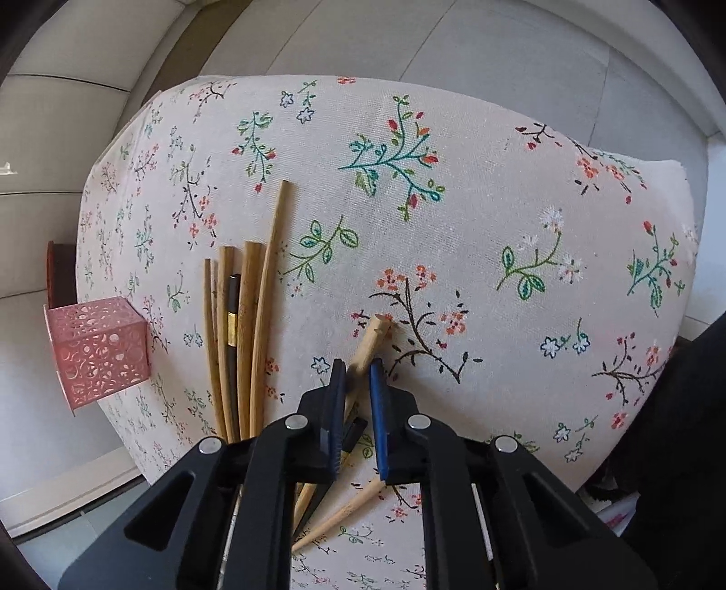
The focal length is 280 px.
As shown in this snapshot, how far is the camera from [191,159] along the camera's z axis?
156 mm

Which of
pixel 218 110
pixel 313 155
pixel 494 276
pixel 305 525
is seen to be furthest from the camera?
pixel 305 525

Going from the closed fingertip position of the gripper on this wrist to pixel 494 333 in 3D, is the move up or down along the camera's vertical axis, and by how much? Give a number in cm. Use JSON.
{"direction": "up", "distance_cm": 2.3}

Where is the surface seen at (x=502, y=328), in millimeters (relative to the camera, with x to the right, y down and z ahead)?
(58, 12, 102)

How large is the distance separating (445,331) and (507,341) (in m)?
0.027

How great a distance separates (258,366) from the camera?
0.148m

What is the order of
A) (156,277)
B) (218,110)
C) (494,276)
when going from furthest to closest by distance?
(156,277) > (218,110) > (494,276)

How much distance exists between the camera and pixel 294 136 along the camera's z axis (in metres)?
0.123

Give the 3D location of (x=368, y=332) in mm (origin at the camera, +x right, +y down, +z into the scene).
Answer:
(4, 14, 118)

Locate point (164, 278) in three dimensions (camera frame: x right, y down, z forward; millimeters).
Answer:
(-152, -17, 181)

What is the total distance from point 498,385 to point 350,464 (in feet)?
0.303

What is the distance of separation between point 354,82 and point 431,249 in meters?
0.094

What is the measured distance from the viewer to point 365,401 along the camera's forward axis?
128 millimetres

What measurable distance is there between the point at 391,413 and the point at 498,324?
56 millimetres

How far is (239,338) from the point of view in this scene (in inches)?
5.82

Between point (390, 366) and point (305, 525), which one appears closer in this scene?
point (390, 366)

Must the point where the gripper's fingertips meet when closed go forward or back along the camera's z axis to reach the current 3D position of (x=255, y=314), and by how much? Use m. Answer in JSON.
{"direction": "forward", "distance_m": 0.019}

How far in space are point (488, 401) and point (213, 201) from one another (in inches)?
7.31

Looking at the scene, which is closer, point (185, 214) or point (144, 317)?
point (185, 214)

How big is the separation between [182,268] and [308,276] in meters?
0.110

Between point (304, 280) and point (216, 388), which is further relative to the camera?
point (216, 388)

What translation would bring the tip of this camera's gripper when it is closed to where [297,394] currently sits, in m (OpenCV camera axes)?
(-0.034, 0.015, 0.016)

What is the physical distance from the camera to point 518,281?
9.7 cm

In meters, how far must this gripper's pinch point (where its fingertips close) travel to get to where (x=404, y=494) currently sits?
0.077

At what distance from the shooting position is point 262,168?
0.133 meters

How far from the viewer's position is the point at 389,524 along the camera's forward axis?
0.137m

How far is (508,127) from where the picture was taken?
88 millimetres
